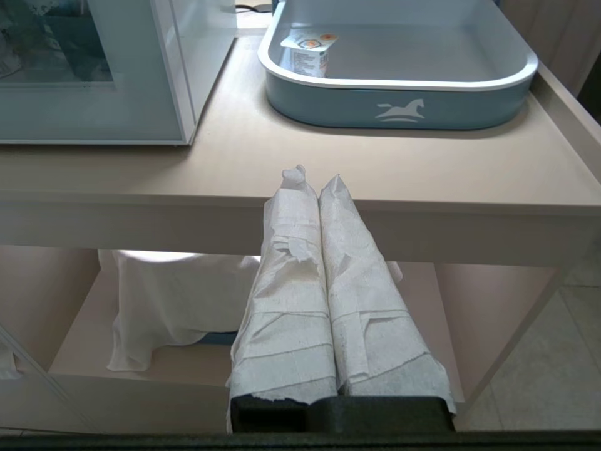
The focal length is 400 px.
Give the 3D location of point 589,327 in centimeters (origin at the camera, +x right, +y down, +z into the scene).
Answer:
(91.4, 32.3, 132.3)

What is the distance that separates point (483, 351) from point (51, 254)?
2.670 feet

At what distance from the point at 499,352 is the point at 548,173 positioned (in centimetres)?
32.0

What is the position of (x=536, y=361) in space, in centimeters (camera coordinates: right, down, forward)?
(70.8, 40.8, 124.7)

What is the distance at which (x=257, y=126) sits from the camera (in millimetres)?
494

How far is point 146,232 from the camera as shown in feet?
1.487

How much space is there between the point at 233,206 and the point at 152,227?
0.341 ft

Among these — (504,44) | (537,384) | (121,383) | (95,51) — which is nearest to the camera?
(95,51)

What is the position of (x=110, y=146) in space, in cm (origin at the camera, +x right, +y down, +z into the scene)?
(-22.4, -9.3, 46.4)

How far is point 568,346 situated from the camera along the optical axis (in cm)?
128.1

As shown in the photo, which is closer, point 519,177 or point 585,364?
point 519,177

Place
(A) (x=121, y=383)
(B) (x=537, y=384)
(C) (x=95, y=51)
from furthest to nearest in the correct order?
1. (B) (x=537, y=384)
2. (A) (x=121, y=383)
3. (C) (x=95, y=51)

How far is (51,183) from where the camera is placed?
0.422 meters

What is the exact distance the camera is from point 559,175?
16.97 inches

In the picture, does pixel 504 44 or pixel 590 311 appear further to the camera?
pixel 590 311

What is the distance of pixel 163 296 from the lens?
2.349 feet

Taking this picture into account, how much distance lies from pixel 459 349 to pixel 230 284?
45.1cm

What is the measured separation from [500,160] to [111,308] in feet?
2.642

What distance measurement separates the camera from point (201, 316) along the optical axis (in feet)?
2.447

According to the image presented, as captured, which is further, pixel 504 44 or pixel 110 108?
pixel 504 44

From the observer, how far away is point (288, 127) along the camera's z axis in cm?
49.3

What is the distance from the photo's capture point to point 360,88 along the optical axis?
18.10 inches

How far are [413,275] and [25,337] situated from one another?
31.84 inches
